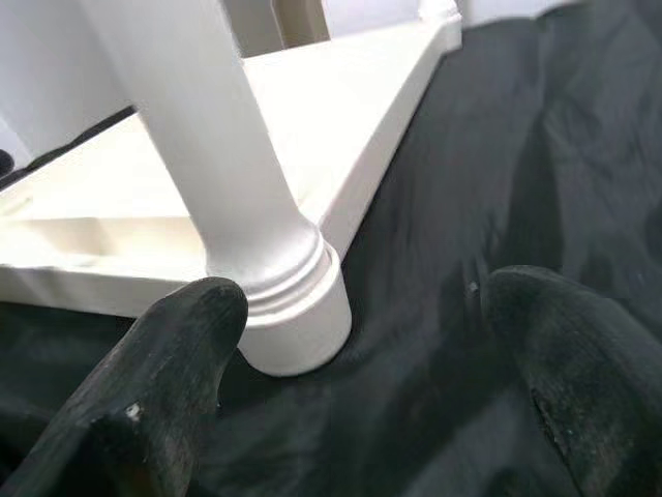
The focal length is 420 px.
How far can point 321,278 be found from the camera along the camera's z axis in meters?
0.160

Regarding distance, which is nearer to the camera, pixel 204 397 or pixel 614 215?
pixel 204 397

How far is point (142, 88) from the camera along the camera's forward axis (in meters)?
0.117

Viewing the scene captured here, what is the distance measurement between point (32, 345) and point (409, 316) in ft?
0.661

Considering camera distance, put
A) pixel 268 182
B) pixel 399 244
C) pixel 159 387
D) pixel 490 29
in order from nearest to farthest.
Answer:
1. pixel 159 387
2. pixel 268 182
3. pixel 399 244
4. pixel 490 29

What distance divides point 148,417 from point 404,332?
0.121 meters

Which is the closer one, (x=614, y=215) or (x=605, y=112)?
(x=614, y=215)

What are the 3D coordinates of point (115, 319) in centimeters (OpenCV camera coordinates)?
(-11.7, 4.1, 22.7)

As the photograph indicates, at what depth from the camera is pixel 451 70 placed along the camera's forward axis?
42.1cm

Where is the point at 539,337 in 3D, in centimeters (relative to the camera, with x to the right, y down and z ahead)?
(4.0, 1.8, 8.0)

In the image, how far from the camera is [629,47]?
332 mm

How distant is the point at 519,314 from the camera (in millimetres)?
87

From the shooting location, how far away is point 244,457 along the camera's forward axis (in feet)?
0.469

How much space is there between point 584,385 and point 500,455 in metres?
0.065

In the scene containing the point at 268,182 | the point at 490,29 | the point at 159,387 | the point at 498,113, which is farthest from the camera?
the point at 490,29

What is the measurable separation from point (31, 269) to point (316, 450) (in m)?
0.199

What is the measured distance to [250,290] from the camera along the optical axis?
148 mm

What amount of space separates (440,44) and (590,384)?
468 millimetres

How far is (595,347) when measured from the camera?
6.4cm

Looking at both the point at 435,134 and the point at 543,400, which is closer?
the point at 543,400

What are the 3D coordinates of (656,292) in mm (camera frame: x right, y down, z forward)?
(113, 17, 145)

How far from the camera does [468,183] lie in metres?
0.243
